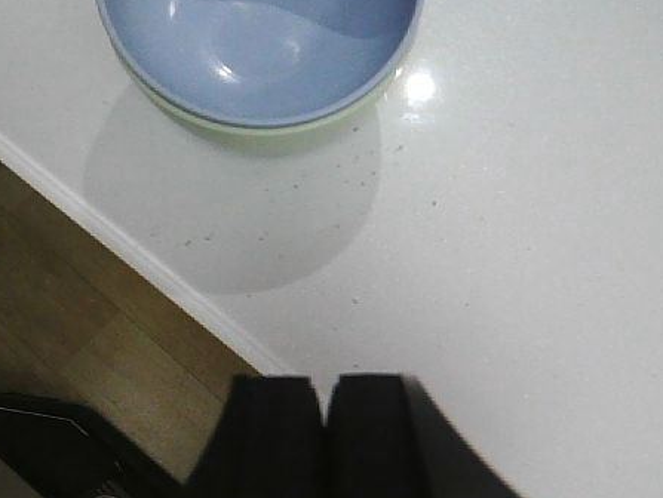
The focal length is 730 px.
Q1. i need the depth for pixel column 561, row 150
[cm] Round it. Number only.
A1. 36

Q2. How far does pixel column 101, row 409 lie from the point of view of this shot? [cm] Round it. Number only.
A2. 109

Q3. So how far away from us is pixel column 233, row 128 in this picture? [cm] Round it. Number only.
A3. 29

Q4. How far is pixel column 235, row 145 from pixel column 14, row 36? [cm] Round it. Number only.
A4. 14

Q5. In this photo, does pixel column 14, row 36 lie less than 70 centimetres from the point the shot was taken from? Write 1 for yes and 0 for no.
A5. 1

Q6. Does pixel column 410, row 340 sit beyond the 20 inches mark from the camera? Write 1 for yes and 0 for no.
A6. 0

